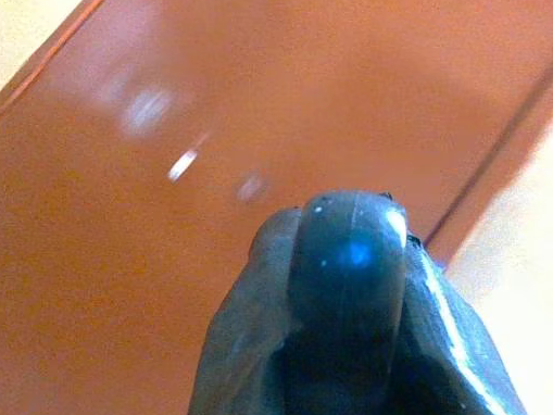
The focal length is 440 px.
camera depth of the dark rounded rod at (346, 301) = 5.9 cm
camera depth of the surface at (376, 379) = 6.1 cm
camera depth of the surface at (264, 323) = 6.4 cm
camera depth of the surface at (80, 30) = 85.4 cm
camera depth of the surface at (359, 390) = 6.1 cm
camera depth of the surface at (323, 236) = 6.0 cm
